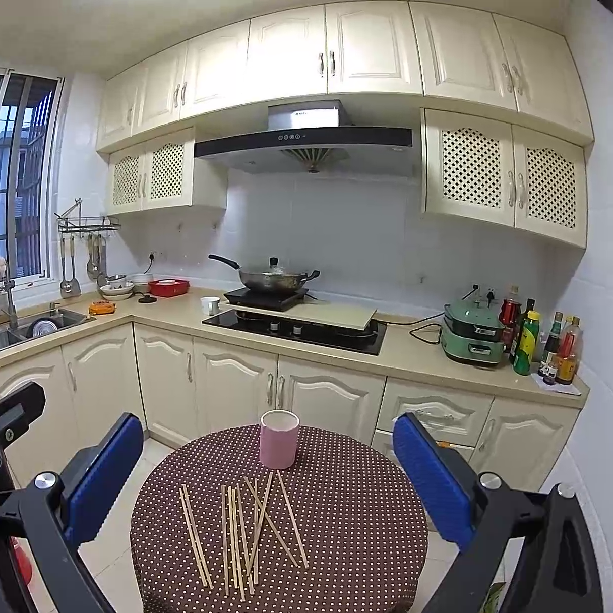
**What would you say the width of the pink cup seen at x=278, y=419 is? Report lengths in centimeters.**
about 7.5 centimeters

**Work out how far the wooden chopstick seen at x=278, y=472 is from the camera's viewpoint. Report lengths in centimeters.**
about 60.2 centimeters

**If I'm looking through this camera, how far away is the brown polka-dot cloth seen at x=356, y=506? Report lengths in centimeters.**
about 50.2 centimeters

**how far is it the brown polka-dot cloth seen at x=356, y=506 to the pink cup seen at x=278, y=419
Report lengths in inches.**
about 9.8 inches

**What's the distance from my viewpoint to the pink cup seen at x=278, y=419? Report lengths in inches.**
about 25.4 inches

